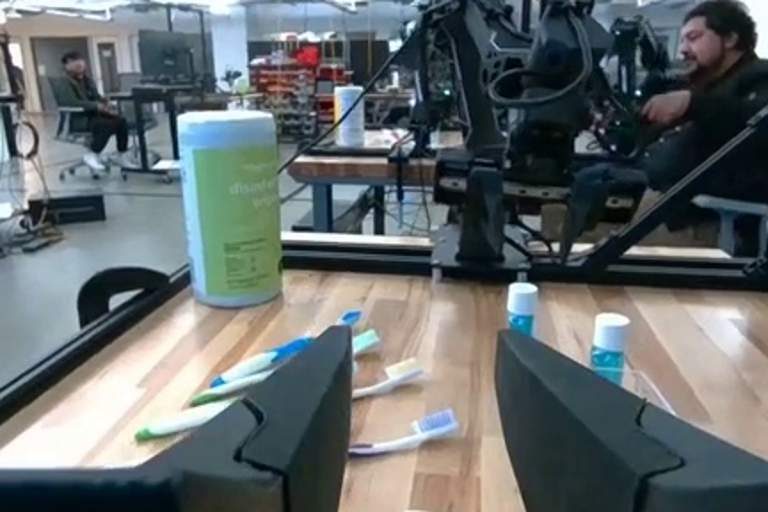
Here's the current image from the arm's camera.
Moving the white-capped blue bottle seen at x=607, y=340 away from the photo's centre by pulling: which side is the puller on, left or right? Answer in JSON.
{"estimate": "right"}
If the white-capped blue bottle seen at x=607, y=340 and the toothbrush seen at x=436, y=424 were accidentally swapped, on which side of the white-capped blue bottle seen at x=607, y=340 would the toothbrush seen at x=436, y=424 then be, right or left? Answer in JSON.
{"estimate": "right"}
